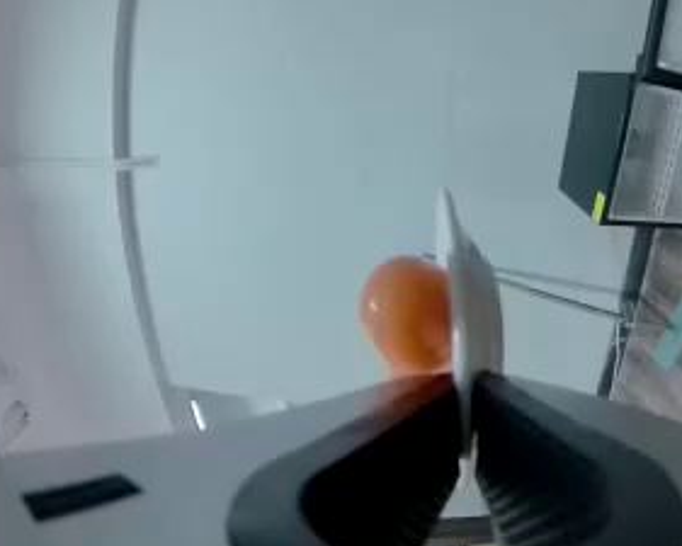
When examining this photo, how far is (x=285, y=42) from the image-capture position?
3.615 ft

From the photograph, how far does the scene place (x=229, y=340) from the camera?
5.424 ft

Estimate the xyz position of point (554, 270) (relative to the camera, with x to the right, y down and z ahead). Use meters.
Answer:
(0.787, 0.019, 1.228)

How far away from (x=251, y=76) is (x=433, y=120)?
0.641 m

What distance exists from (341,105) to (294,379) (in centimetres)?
114.2

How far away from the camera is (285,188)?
4.297 ft

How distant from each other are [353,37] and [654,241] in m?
1.367

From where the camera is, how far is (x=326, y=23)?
1045 millimetres

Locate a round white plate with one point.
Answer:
(467, 282)

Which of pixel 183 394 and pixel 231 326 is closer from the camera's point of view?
pixel 231 326

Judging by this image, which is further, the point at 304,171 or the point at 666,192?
the point at 304,171

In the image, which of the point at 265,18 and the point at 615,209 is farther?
the point at 265,18

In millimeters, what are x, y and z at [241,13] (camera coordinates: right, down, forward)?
(-395, -838, 1094)

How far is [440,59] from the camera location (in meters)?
1.010

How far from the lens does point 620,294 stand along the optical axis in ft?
3.994

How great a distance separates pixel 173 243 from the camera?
1.514m

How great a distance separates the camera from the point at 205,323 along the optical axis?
1646 millimetres

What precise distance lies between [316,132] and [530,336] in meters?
1.122
